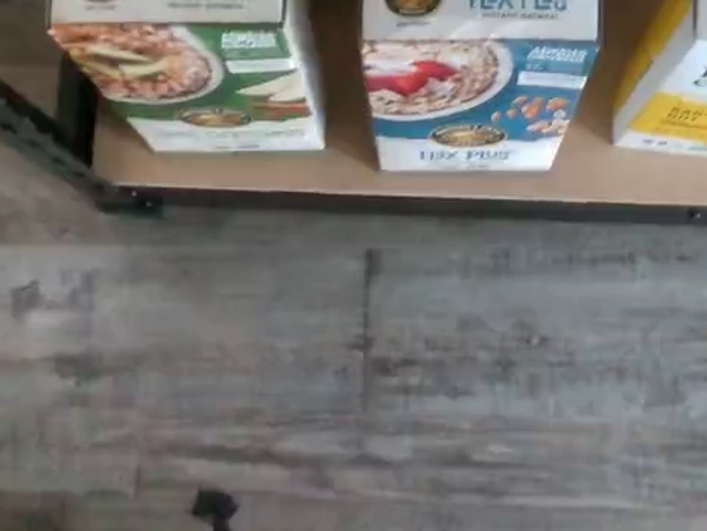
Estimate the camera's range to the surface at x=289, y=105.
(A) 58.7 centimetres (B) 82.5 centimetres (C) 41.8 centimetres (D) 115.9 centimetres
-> (A) 58.7 centimetres
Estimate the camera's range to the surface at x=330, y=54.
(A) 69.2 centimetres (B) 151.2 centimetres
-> (A) 69.2 centimetres
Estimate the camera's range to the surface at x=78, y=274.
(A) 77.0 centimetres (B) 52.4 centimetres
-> (A) 77.0 centimetres
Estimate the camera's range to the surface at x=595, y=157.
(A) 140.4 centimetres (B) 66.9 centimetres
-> (B) 66.9 centimetres
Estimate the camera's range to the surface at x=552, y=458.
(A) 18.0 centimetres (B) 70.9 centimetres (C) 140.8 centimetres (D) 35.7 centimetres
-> (B) 70.9 centimetres
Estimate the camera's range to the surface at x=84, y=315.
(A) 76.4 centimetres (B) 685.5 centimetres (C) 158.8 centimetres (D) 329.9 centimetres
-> (A) 76.4 centimetres
